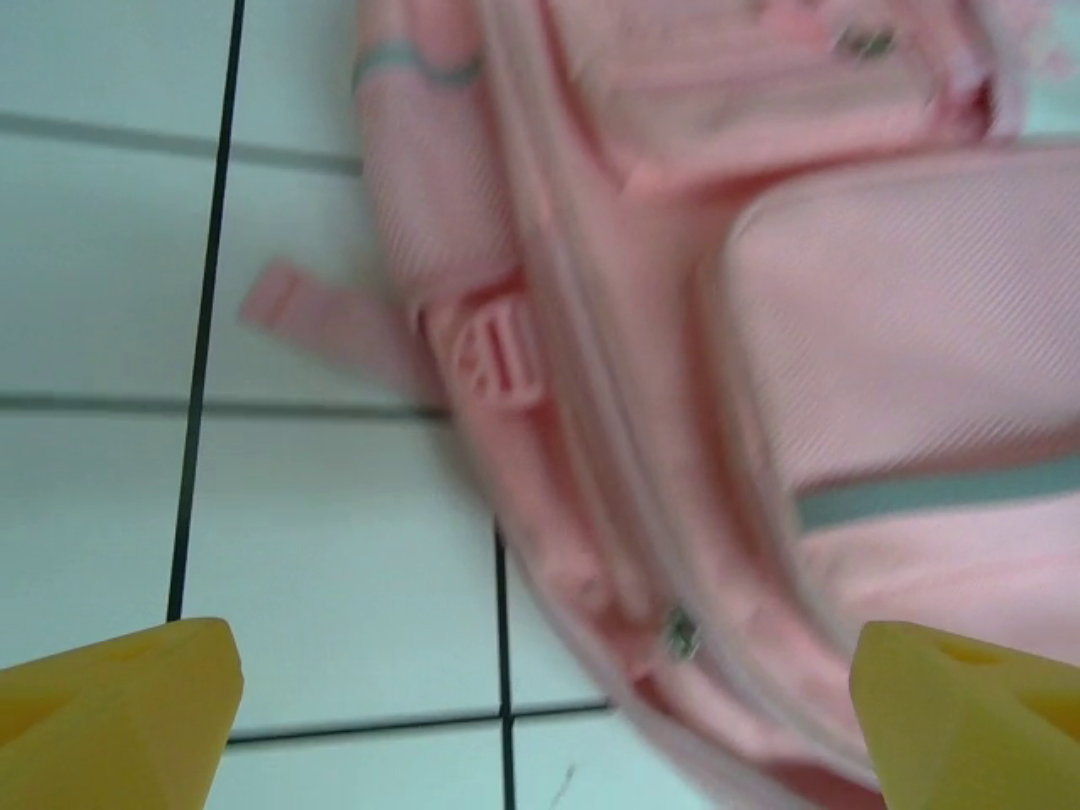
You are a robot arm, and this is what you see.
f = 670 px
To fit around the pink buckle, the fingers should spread 2.8cm.
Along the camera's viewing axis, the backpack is 17.7cm out.
